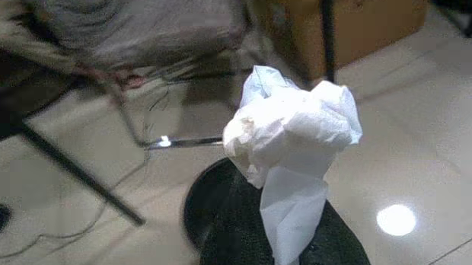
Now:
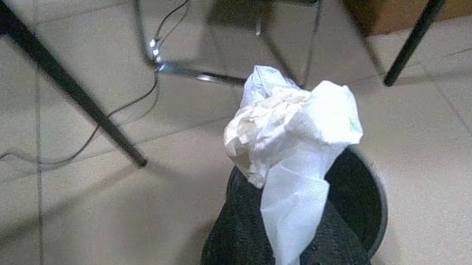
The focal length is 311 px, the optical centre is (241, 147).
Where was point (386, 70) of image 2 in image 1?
hidden
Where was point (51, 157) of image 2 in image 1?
[71, 233]
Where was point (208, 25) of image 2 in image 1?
[185, 107]
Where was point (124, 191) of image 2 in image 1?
[127, 248]
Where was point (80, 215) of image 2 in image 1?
out of view
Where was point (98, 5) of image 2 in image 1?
[102, 113]
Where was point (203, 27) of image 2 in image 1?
[181, 110]
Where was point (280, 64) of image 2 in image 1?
hidden
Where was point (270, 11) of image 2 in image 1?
[230, 84]
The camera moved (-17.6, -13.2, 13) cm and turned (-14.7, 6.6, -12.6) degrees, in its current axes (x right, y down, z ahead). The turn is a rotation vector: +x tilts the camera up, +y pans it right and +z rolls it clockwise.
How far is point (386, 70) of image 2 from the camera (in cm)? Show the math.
Same point in image 1: hidden, so can't triangulate
Estimated depth ≈ 85.5 cm
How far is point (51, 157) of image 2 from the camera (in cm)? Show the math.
Same point in image 1: (71, 233)
Lens distortion: small
Without the rotation = (71, 233) rotated by (14.7, -6.6, 12.6) degrees = (19, 110)
Parallax in y = 110 - 157 = -47 px
Pixels from centre = 110 - 147 = -37 px
Depth = (focal length · move down - pixels from centre · move ahead) / parallax = (311 · (-13.2) - (-37) · 13) / (-47) = (-4105.2 - (-481)) / (-47) = -3624.2 / (-47) = 77.1 cm
